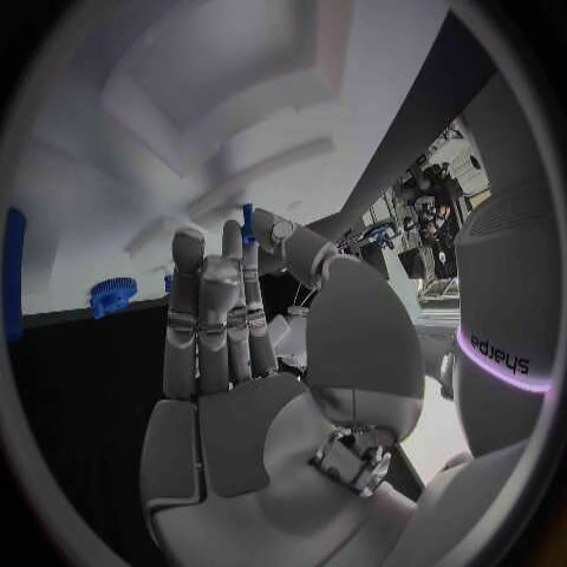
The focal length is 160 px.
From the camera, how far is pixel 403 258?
318.5cm

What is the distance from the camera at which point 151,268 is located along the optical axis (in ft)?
0.487

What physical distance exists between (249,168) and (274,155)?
1.6 centimetres

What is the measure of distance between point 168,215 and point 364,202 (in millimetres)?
287

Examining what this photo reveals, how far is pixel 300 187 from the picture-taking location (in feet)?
0.428

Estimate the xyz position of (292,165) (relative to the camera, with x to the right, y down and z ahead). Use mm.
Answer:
(9, -65, 99)

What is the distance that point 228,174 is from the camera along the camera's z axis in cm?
8.5

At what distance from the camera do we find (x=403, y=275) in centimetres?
332.0

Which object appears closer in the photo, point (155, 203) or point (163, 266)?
point (155, 203)

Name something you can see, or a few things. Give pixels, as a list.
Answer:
- gear (113,292)
- small blue peg (249,222)

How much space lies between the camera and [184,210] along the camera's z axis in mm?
98

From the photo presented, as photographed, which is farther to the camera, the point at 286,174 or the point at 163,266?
the point at 163,266

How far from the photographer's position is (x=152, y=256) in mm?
128

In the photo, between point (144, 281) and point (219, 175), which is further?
point (144, 281)

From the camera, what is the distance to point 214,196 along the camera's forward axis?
9.8 cm

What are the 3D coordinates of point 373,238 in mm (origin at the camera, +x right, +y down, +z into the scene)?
(874, -330, 1302)

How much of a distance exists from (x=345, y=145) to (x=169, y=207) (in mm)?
128

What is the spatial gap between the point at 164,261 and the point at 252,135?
5.82 inches
